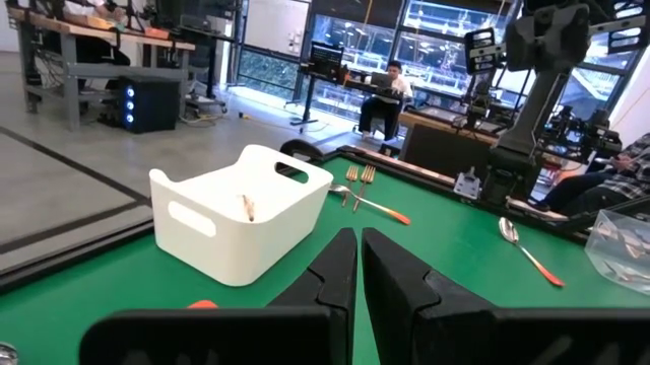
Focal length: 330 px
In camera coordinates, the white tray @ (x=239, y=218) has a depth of 0.29 m.
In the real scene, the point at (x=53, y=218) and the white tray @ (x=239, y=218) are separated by 1.95 m, point to point.
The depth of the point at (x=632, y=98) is 3.50 m.
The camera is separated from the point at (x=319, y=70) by 4.66 m.
